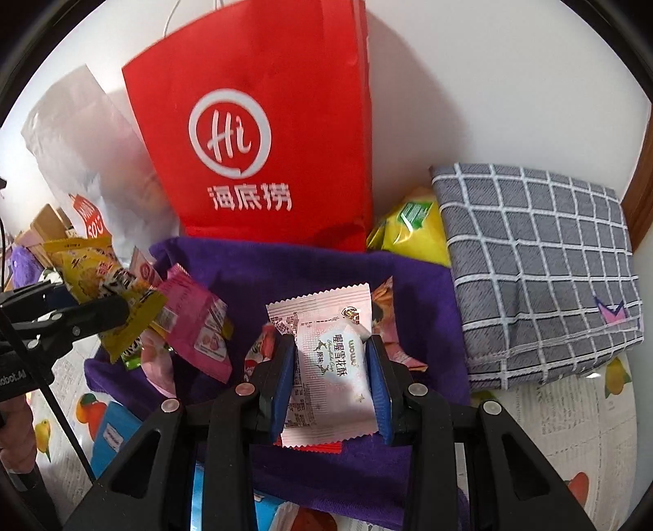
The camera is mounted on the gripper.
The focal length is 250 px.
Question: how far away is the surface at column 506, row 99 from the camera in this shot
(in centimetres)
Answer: Around 17.6 centimetres.

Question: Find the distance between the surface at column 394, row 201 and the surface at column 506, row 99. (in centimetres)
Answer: Around 20.3 centimetres.

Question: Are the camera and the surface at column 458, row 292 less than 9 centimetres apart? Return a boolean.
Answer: False

